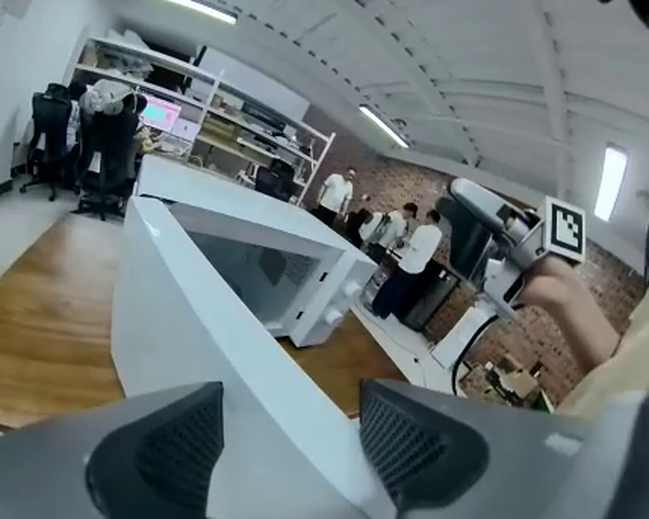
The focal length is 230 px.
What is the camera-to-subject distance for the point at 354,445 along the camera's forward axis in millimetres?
96

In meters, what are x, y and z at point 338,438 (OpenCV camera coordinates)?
(0.009, 0.090, 0.097)

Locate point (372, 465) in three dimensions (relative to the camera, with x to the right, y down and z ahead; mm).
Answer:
(23, 87, 76)

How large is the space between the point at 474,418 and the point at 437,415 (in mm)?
11

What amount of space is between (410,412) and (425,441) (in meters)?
0.011

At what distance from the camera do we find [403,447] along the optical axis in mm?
64

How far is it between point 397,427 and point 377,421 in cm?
1.4

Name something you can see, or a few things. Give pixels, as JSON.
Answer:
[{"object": "door panel", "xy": [214, 335]}]

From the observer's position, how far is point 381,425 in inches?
3.03

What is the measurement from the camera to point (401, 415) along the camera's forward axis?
0.224 ft

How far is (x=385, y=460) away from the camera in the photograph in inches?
2.78

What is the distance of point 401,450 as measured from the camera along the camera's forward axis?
65 millimetres

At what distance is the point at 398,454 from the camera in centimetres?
6.5

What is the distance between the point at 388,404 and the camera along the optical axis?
76mm
